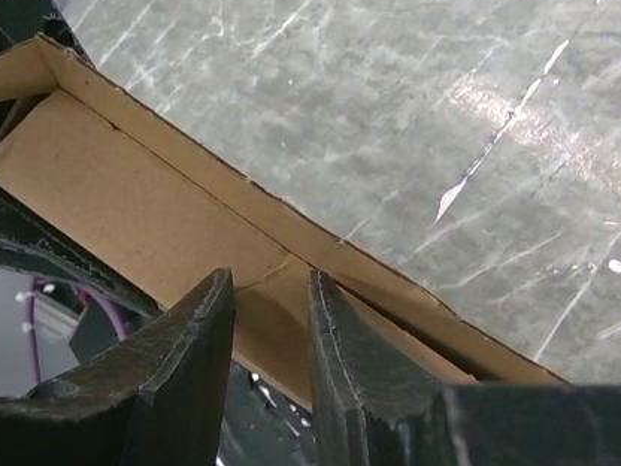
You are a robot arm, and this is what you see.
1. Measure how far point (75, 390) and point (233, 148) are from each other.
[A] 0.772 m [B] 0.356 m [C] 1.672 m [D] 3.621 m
B
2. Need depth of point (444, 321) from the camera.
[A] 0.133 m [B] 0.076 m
A
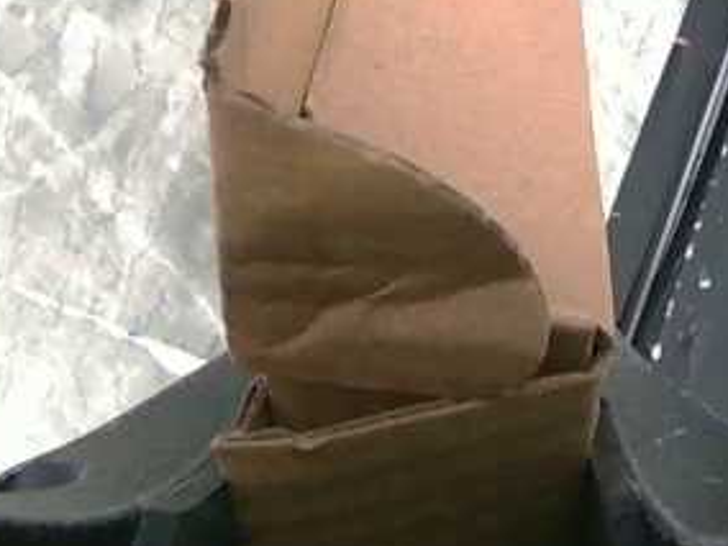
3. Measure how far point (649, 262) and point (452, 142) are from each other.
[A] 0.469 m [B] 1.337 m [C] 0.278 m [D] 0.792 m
C
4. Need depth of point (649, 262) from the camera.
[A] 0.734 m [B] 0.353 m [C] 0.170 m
B
